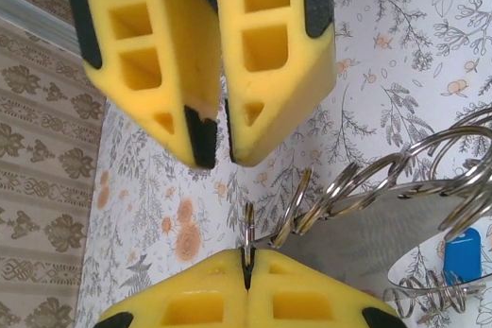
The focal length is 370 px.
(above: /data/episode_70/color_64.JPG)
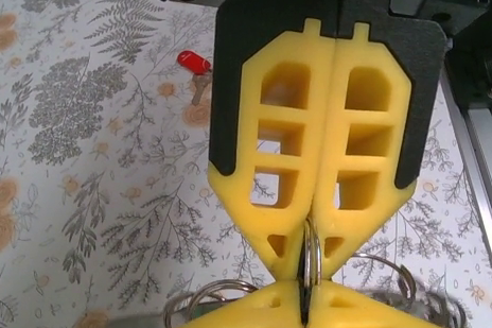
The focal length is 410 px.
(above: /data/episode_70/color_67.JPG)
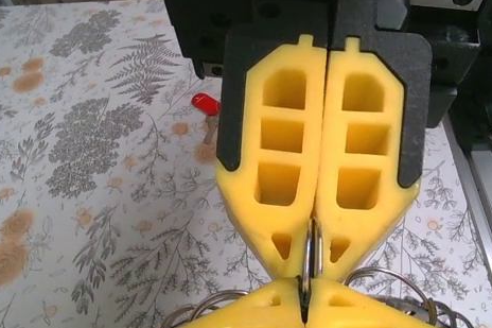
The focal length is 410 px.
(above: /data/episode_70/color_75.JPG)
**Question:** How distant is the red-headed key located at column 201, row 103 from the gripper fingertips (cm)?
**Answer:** About 43.1 cm

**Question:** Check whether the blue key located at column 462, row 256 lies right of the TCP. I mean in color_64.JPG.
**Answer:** Yep

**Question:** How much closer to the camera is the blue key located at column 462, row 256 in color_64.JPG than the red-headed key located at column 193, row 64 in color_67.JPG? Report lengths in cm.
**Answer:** 22.7 cm

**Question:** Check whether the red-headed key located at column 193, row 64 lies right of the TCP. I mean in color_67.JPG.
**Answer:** Nope

